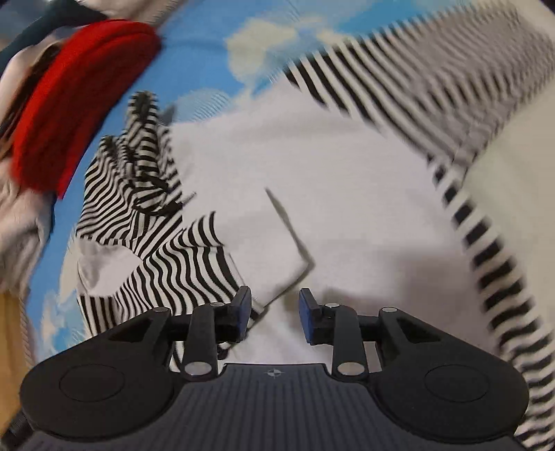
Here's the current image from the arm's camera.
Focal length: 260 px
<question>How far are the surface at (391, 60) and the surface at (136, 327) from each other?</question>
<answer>The straight-line distance between the surface at (391, 60) and the surface at (136, 327) is 304 millimetres.</answer>
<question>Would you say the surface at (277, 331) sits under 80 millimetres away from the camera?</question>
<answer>no</answer>
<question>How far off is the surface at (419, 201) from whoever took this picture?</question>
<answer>Looking through the camera, the surface at (419, 201) is about 171 millimetres away.</answer>
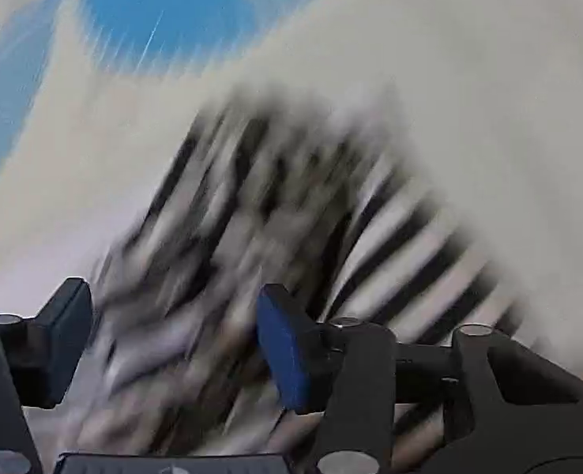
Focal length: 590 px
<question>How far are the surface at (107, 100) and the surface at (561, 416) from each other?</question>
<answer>The straight-line distance between the surface at (107, 100) and the surface at (561, 416) is 334 millimetres.</answer>
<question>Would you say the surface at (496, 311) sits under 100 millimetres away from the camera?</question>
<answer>no</answer>
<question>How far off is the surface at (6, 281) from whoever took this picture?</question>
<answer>Looking through the camera, the surface at (6, 281) is about 341 millimetres away.</answer>
